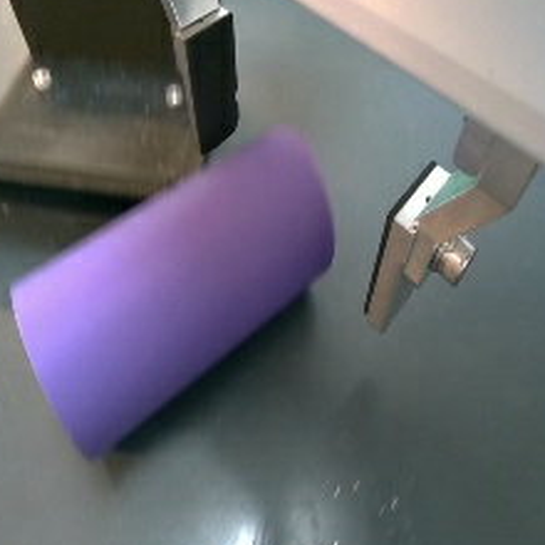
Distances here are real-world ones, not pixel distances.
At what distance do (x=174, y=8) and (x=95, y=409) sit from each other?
11.3cm

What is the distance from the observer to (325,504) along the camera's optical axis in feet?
0.439

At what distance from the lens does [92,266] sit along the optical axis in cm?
11.5

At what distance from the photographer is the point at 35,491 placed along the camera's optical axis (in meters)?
0.133

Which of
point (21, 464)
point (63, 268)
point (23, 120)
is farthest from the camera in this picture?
point (23, 120)

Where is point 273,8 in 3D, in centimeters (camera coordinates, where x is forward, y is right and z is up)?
(27.3, 0.1, 13.9)

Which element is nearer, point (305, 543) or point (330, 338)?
point (305, 543)

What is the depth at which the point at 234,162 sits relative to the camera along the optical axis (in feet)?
0.449

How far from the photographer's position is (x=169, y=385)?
12.4 centimetres

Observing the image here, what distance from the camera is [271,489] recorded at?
13.6 cm

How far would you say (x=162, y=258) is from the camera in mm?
118

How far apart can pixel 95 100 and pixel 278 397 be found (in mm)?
161

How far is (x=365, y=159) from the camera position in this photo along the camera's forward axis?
0.209m

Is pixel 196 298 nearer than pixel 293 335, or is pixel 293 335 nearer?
pixel 196 298

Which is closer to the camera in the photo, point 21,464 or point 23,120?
point 21,464

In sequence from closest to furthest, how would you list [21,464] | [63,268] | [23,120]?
[63,268] < [21,464] < [23,120]

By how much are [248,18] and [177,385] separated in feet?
0.699

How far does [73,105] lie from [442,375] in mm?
213

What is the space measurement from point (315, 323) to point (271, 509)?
0.059 metres

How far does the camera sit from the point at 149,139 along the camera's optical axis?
20.2 centimetres

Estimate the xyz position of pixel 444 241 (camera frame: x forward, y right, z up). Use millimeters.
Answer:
(104, 46, 6)

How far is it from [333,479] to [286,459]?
0.018 m

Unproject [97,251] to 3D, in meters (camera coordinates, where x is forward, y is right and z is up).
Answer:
(0.118, -0.053, 0.005)
